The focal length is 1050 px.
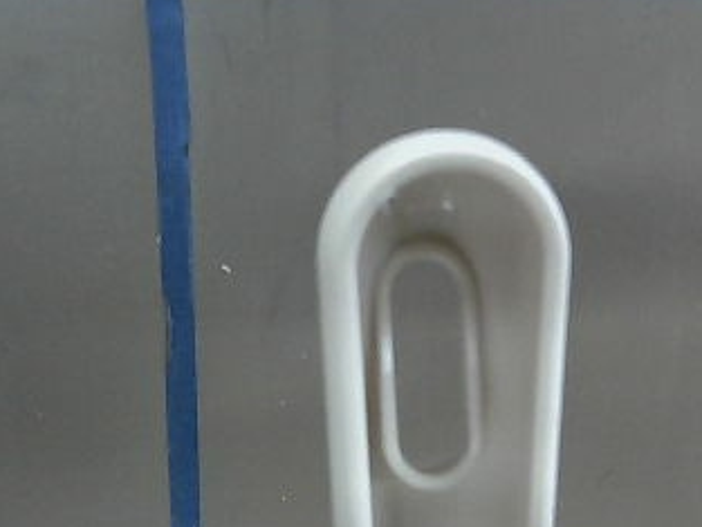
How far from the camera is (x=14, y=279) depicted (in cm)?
32.2

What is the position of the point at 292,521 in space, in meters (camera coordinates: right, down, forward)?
(-0.020, 0.087, 0.349)

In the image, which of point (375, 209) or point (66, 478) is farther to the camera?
point (66, 478)

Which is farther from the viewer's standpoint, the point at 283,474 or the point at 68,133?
the point at 283,474

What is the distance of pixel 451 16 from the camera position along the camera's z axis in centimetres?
31.7

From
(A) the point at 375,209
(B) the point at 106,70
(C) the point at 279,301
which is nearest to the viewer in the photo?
(A) the point at 375,209

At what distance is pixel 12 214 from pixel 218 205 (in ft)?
0.201

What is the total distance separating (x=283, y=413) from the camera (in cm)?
34.0

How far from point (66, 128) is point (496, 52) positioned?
130 millimetres

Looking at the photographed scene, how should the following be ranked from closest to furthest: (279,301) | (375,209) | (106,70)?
1. (375,209)
2. (106,70)
3. (279,301)

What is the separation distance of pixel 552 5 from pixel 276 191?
0.100 meters

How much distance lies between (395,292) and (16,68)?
0.431ft

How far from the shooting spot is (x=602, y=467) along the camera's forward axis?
14.01 inches

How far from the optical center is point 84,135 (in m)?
0.314

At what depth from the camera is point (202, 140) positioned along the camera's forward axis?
1.043 ft

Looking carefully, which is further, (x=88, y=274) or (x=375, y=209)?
(x=88, y=274)

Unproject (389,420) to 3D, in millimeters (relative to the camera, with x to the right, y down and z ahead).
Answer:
(6, 23, 152)

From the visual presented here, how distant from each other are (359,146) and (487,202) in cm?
19.1

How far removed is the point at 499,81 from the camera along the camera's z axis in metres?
0.323

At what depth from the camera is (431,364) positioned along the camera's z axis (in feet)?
1.131

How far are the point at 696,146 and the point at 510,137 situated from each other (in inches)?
2.38

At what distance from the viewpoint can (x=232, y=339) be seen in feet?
1.092

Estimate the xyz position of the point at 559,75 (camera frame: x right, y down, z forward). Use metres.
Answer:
(0.064, -0.057, 0.325)
